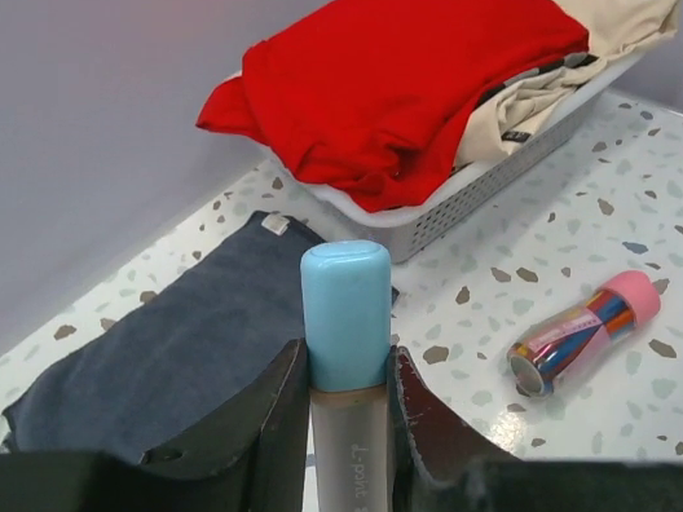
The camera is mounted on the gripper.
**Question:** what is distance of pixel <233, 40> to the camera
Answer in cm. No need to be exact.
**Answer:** The camera is 52 cm from pixel <233, 40>.

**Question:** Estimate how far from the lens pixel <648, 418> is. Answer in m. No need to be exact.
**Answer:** Close to 0.34 m.

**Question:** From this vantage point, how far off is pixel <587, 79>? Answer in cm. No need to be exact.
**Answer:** 42 cm.

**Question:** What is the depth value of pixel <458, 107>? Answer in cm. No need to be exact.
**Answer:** Close to 37 cm.

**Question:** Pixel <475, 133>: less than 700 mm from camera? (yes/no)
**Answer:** Yes.

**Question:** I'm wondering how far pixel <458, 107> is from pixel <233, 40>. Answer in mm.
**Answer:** 266 mm or so.

